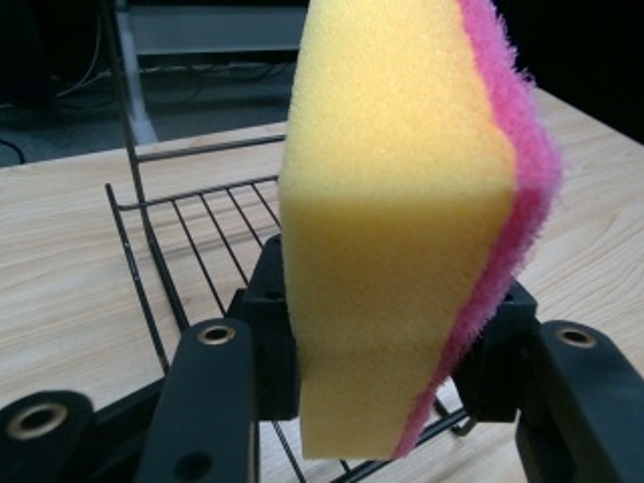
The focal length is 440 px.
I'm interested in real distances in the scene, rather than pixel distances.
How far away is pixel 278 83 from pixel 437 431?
1866 mm

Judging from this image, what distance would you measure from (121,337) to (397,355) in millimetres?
212

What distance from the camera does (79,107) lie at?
1.528 metres

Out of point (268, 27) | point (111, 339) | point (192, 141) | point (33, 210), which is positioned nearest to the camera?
point (111, 339)

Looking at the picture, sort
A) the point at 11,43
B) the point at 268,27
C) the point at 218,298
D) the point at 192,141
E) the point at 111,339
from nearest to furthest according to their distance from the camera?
the point at 111,339 < the point at 218,298 < the point at 192,141 < the point at 11,43 < the point at 268,27

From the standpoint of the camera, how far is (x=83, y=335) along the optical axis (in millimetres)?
234

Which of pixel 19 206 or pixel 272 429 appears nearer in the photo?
pixel 272 429

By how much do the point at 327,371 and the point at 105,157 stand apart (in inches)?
13.30

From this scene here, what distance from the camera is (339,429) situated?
0.088m

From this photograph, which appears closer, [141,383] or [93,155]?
[141,383]

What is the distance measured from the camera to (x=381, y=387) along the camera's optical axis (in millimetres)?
73

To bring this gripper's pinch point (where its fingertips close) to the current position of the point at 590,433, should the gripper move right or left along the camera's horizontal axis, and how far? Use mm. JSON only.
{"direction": "right", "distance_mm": 20}

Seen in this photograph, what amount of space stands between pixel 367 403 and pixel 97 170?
0.325m

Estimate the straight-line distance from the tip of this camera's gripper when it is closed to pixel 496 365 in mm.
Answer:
43

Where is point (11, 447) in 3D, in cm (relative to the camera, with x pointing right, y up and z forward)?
(-3.5, -2.3, 4.9)

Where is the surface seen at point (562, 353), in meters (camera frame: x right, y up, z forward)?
(0.037, -0.017, 0.066)

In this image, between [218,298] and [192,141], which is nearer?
[218,298]

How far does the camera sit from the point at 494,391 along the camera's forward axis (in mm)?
78

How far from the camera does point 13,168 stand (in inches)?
12.72

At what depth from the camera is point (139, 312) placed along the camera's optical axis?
249 millimetres

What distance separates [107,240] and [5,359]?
92 mm

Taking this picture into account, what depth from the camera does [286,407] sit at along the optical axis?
76mm

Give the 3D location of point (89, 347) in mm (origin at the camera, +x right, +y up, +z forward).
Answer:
(-123, -56, 230)

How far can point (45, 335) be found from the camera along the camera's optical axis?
9.11 inches

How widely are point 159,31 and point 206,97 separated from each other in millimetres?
345

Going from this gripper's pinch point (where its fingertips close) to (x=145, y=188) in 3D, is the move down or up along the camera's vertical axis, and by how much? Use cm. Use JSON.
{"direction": "up", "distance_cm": 4.7}

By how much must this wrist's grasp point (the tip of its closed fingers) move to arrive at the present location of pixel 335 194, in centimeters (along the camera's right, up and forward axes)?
(-1.0, 1.1, -6.6)
